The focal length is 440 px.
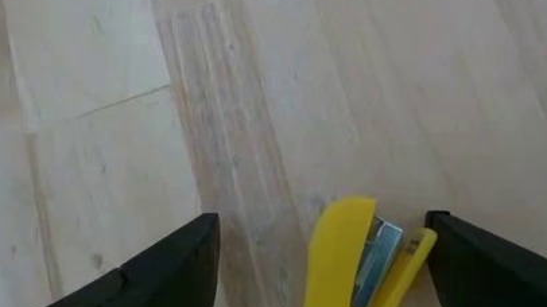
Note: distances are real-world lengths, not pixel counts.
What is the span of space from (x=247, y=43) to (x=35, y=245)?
0.077 meters

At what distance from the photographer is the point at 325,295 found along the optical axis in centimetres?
8.6

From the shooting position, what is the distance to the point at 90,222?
4.49 inches

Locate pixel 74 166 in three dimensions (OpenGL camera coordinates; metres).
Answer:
(-0.053, -0.003, -0.117)

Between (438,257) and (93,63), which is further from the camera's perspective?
(93,63)

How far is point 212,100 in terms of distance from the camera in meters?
0.114

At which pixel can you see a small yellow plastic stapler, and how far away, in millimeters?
[352, 284], 85 millimeters

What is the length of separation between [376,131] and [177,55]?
0.056 m

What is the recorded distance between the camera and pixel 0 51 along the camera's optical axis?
126mm

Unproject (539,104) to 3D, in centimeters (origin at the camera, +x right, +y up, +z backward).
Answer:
(6.3, 1.2, -10.2)

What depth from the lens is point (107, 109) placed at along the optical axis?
0.118 meters

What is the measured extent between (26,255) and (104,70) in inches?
2.10

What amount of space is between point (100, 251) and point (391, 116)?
81 mm

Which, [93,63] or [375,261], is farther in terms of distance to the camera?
[93,63]

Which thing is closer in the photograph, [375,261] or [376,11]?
[375,261]

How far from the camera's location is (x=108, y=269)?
11.2 centimetres

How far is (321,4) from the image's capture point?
0.114 meters

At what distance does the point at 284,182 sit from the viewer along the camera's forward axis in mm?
108
